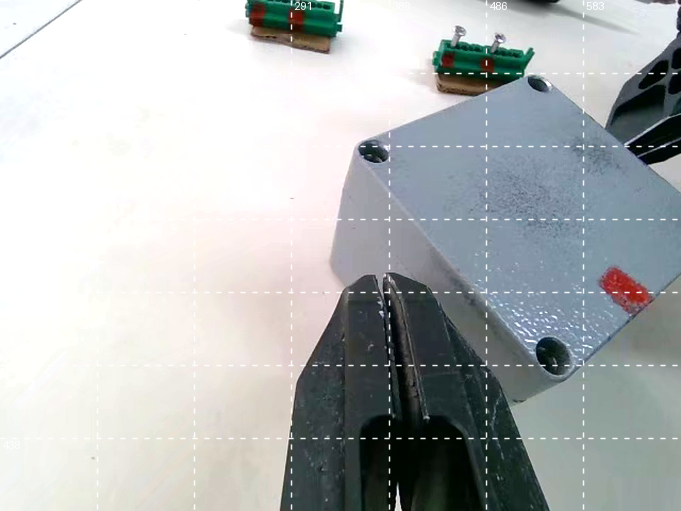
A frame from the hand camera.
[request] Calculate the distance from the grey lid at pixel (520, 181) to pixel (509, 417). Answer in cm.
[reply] Roughly 7 centimeters.
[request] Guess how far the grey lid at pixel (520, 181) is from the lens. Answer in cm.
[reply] About 11 centimeters.
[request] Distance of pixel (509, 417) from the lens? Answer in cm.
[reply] About 6 centimeters.
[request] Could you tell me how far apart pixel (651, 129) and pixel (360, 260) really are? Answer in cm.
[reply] It's about 11 centimeters.
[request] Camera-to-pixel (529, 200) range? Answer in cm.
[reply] Around 11 centimeters.
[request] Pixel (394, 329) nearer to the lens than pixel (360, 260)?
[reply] Yes.
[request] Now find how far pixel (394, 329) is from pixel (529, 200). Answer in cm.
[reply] About 6 centimeters, straight-line.
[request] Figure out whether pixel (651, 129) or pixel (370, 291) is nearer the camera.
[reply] The closer one is pixel (370, 291).
